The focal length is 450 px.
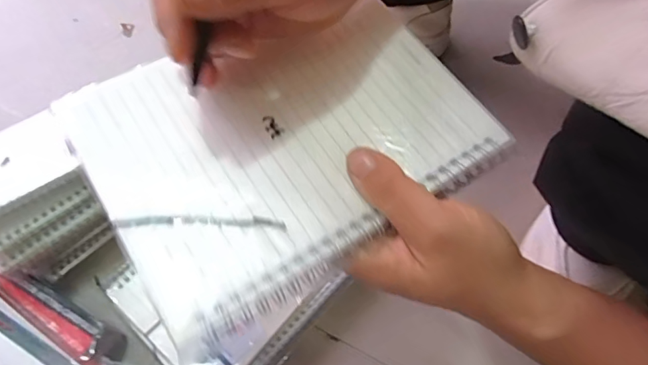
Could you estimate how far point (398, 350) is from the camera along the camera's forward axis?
47.0 centimetres

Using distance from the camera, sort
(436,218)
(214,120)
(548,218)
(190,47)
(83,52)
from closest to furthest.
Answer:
(190,47) < (436,218) < (214,120) < (548,218) < (83,52)

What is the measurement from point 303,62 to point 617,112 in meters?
0.16

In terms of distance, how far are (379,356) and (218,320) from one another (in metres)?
0.32

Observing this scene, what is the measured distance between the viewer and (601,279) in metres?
0.41

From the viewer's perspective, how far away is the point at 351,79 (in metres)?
0.27

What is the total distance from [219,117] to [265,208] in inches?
2.28

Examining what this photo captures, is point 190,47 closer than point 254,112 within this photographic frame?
Yes

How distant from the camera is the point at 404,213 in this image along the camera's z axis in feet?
0.70

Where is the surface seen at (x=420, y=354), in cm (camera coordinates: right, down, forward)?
(9.8, 17.6, 46.7)

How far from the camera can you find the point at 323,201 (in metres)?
0.23

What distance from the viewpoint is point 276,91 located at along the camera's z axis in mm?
253

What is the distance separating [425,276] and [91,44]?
0.56 m

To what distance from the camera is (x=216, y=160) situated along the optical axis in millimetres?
230

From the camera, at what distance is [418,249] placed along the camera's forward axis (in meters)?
0.21

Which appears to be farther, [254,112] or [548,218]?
[548,218]

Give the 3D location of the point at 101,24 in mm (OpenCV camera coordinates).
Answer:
(-302, -215, 596)

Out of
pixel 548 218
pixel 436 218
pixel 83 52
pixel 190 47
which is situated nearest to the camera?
pixel 190 47

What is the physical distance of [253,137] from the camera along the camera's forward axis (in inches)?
9.38

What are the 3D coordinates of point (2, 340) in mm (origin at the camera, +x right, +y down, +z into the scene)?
(-207, 101, 276)

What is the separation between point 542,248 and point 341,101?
12.67 inches

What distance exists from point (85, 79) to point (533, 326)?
57.0 cm

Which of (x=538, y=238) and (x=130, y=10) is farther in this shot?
(x=130, y=10)
